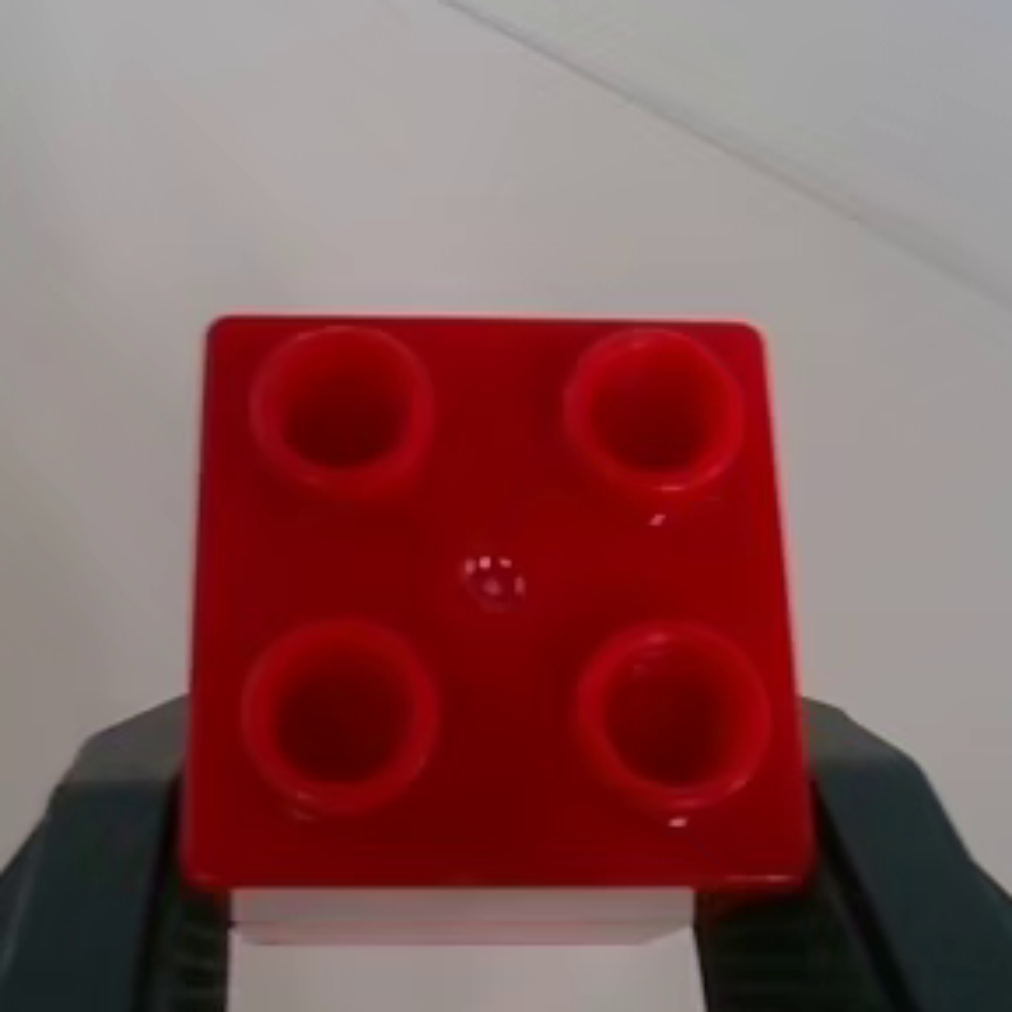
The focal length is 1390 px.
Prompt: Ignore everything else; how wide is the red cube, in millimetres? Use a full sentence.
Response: The span of the red cube from edge to edge is 31 millimetres.

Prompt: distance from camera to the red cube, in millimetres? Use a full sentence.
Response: The distance from the camera to the red cube is 73 millimetres.

